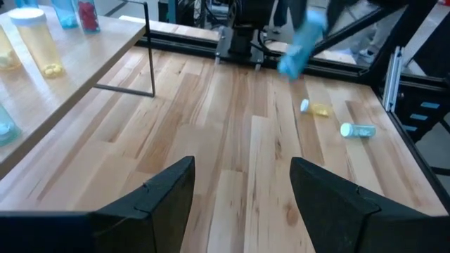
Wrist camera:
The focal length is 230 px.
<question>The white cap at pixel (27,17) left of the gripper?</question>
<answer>Yes</answer>
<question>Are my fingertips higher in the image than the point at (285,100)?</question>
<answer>No.</answer>
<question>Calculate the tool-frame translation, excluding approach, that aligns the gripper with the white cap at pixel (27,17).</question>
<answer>Left 18.9 cm, then up 8.0 cm.</answer>
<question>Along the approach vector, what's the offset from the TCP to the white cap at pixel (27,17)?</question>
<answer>Approx. 12.6 cm.</answer>
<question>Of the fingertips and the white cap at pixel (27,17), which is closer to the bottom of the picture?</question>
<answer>The fingertips.</answer>
